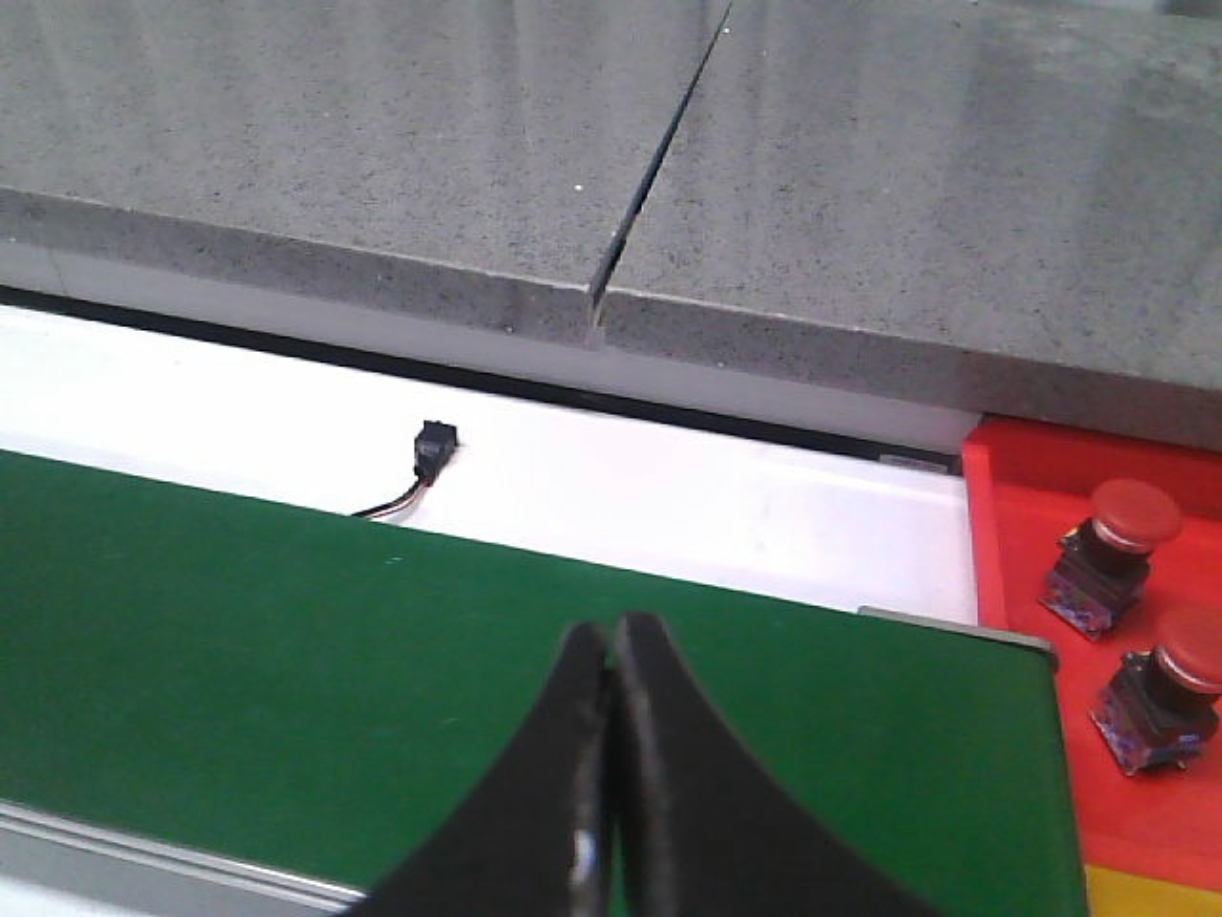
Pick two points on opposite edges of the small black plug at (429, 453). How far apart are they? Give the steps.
Actual size ≈ 3.6 cm
Opposite edges: (416, 477), (447, 424)
Apparent size = √((447 − 416)² + (477 − 424)²) = 61 px
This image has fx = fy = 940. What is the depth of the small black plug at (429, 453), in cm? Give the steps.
Depth = focal length × actual size / apparent size = 940 × 3.6 / 61 = 55.5 cm
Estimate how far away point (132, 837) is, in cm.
30.7
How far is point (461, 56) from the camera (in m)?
0.738
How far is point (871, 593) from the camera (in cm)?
48.2
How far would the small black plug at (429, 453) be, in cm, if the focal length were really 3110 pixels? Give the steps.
Depth = focal length × actual size / apparent size = 3110 × 3.6 / 61 = 183.5 cm
